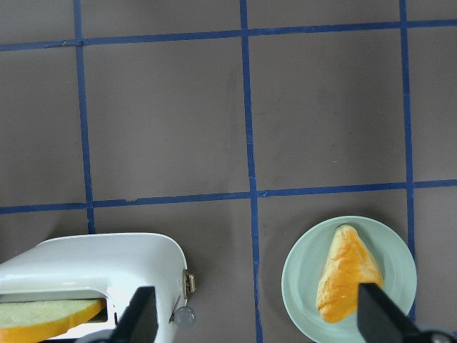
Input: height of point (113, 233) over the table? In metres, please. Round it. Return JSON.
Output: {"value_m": 0.00}
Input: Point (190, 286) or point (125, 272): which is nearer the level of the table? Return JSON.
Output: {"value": "point (190, 286)"}
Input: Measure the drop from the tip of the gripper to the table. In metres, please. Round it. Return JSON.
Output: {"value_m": 0.34}
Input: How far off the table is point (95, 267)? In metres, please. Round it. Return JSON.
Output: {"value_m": 0.15}
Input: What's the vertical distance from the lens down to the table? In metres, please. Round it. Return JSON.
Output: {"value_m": 0.50}
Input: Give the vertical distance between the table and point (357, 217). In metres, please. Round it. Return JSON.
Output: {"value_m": 0.02}
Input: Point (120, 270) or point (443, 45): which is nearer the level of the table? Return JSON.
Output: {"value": "point (443, 45)"}
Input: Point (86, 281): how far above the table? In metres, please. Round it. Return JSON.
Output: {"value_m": 0.16}
